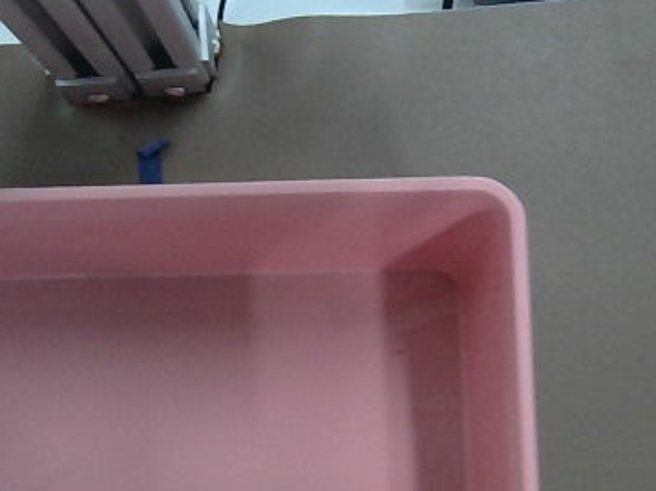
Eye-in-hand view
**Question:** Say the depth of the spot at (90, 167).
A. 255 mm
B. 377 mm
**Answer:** B.

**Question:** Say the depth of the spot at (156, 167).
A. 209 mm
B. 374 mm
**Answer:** B.

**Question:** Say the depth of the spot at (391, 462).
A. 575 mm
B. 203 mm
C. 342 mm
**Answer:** C.

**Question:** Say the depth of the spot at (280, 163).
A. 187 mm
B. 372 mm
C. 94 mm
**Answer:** B.

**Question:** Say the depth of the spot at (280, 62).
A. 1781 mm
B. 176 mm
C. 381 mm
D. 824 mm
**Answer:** C.

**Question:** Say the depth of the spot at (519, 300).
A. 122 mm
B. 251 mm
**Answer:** B.

